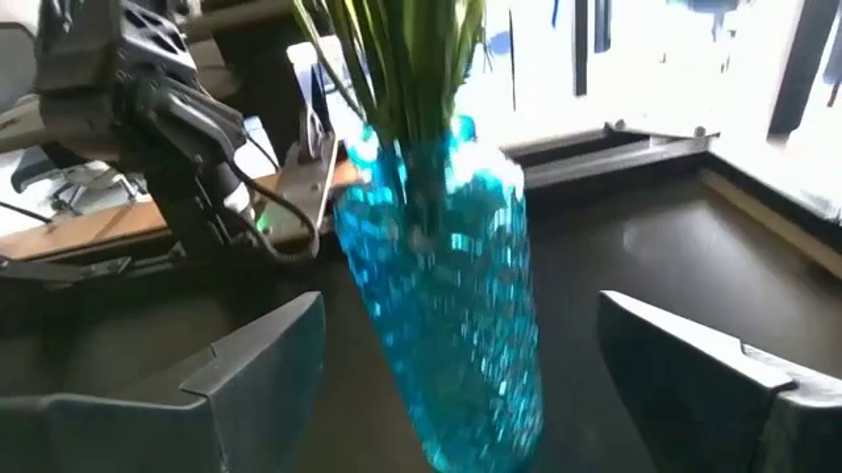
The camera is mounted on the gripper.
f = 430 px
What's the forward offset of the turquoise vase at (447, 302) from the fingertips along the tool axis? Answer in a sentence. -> Counting only the direction the gripper points, the turquoise vase at (447, 302) is ahead of the jaw tips by 1.0 centimetres.
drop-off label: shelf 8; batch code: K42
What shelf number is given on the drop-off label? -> Shelf 8
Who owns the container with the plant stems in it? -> The photo can't tell me who owns it.
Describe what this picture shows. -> A shiny turquoise vase holding green stems stands between two dark gripper fingers over a dark surface, with a robot arm and a bright room in the background.
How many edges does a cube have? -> A cube has 12 edges.
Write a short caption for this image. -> Vase between gripper fingers
